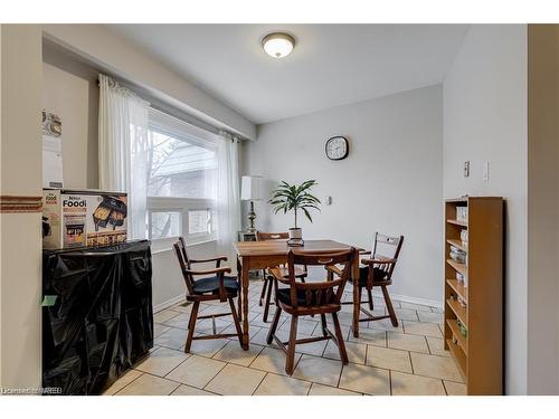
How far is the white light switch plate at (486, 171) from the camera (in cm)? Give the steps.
Edges: (487, 161), (486, 181)
True span ≈ 12.9 cm
Span in the image = √((487 − 486)² + (181 − 161)²) = 20 px
Focal length ≈ 260 px
Distance = focal length × true span / span in the image = 260 × 12.9 / 20 = 167.7 cm
